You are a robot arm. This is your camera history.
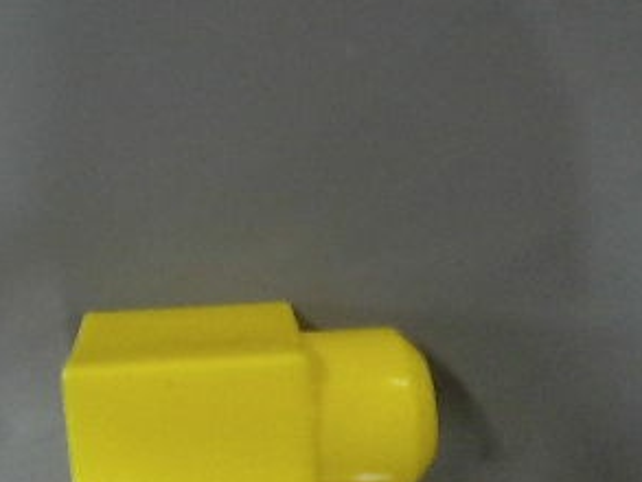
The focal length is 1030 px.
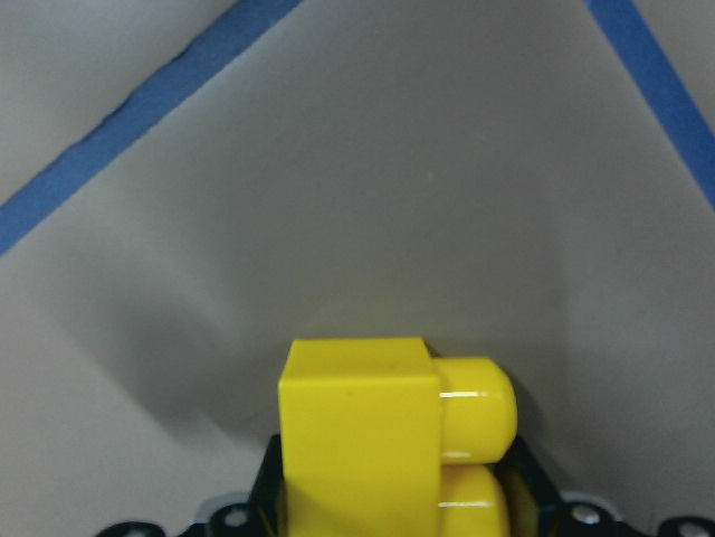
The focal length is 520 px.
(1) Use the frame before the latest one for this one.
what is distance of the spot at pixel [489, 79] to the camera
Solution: The spot at pixel [489, 79] appears at a camera distance of 176 millimetres.
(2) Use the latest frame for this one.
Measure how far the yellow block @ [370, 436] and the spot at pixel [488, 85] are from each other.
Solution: As the crow flies, the yellow block @ [370, 436] to the spot at pixel [488, 85] is 99 millimetres.
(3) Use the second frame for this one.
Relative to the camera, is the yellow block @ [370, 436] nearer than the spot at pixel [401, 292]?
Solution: Yep
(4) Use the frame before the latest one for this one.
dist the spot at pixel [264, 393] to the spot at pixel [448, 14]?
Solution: The real-world distance between the spot at pixel [264, 393] and the spot at pixel [448, 14] is approximately 69 millimetres.
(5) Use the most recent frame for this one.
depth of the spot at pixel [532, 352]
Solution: The spot at pixel [532, 352] appears at a camera distance of 165 millimetres.
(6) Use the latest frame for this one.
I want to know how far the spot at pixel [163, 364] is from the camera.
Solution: Measured from the camera, the spot at pixel [163, 364] is 166 millimetres away.
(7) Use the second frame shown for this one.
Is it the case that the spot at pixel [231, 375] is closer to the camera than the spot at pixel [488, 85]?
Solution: Nope
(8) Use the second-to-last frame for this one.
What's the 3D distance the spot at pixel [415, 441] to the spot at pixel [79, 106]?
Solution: Taking depth into account, the spot at pixel [415, 441] and the spot at pixel [79, 106] are 79 millimetres apart.
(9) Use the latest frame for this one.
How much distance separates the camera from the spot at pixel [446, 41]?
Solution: The z-distance from the camera to the spot at pixel [446, 41] is 142 millimetres.
